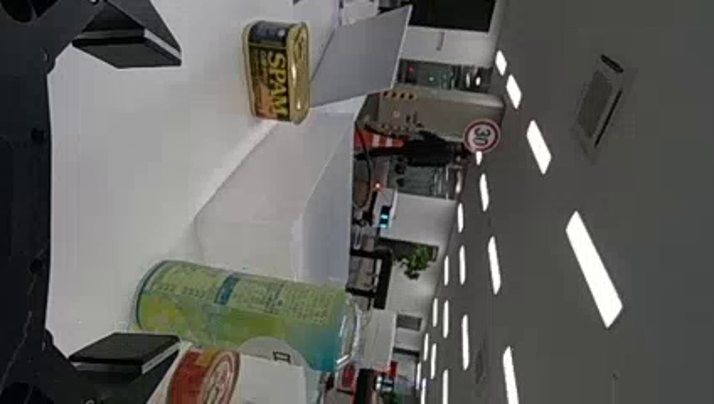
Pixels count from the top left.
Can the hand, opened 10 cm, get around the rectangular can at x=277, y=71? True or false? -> True.
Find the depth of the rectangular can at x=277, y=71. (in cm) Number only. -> 35.5
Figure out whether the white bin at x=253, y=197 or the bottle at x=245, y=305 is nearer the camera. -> bottle
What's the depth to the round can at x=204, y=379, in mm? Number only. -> 310
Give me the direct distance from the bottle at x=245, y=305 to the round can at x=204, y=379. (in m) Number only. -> 0.119
